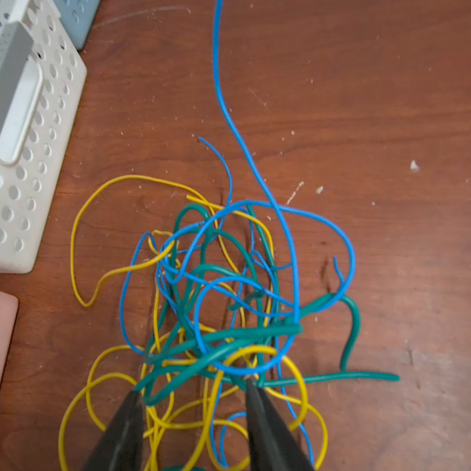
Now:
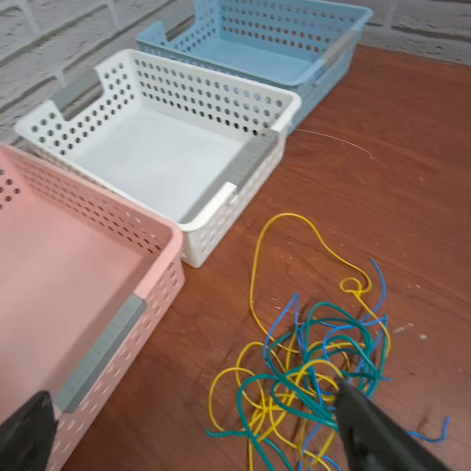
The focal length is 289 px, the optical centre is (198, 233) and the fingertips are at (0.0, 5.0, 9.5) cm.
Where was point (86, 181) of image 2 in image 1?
out of view
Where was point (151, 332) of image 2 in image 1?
out of view
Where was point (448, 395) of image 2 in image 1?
[371, 243]
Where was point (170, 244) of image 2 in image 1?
out of view
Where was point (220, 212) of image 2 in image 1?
[1, 183]
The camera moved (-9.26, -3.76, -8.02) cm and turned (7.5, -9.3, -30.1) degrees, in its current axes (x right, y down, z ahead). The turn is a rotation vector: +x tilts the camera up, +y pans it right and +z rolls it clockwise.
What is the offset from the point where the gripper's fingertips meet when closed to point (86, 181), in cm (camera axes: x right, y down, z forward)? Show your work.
Match in image 1: out of view, so can't triangulate
Depth by eye ≈ 28.8 cm
Right of the camera ≈ -11.1 cm
Down from the camera ≈ -4.9 cm
Offset = (right, down, depth) − fingertips = (-11.1, -4.9, 28.8) − (0.0, 5.0, 9.5) = (-11.1, -9.9, 19.3) cm
Between the fingers? no
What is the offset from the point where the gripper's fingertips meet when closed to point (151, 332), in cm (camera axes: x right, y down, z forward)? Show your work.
Match in image 1: out of view, so can't triangulate
Depth by eye ≈ 27.4 cm
Right of the camera ≈ -4.4 cm
Down from the camera ≈ 8.8 cm
Offset = (right, down, depth) − fingertips = (-4.4, 8.8, 27.4) − (0.0, 5.0, 9.5) = (-4.4, 3.8, 17.9) cm
Between the fingers? no
